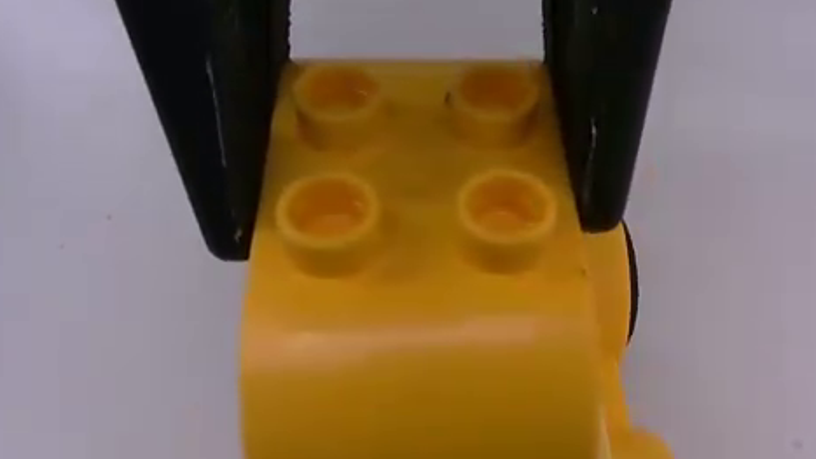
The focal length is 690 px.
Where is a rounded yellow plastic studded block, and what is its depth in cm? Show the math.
Location: (421, 330)
Edge pixels: (245, 306), (591, 306)
Size in pixels = 591 - 245 = 346 px
Actual size ≈ 3.1 cm
Depth = focal length × actual size / size in pixels = 690 × 3.1 / 346 = 6.2 cm
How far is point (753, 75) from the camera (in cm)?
17.3
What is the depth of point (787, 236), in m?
0.148
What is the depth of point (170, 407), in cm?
12.3
